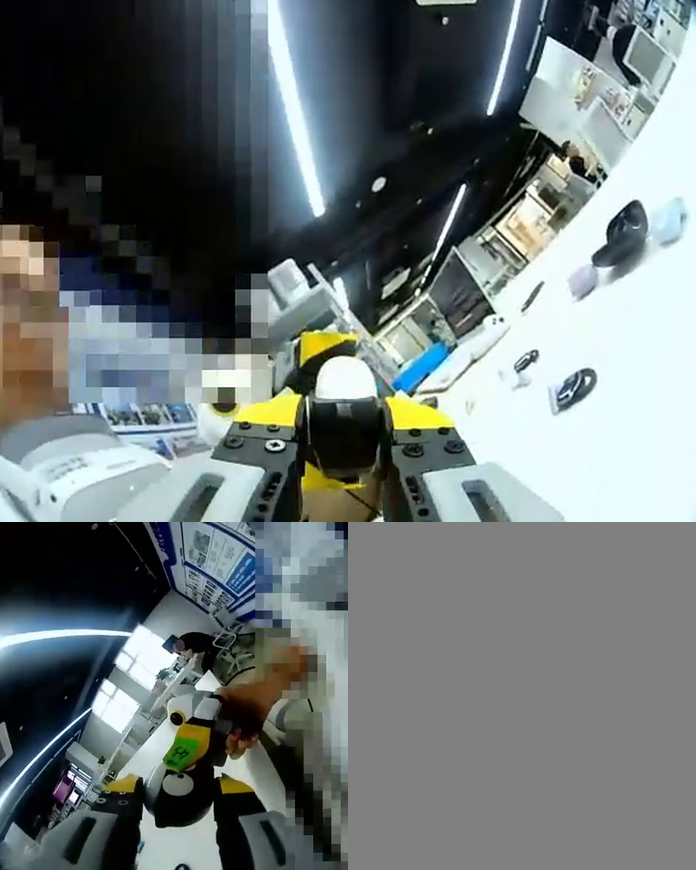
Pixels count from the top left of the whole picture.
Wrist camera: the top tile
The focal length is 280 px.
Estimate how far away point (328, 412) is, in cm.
9.2
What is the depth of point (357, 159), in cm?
291.1
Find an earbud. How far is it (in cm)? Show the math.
Position in the image: (345, 382)
Opposite edges: (316, 378), (375, 376)
Size in pixels = √((375 − 316)² + (378 − 376)²) = 59 px
Actual size ≈ 2.4 cm
Depth = focal length × actual size ÷ size in pixels = 280 × 2.4 ÷ 59 = 11.4 cm
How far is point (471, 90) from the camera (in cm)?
290.5
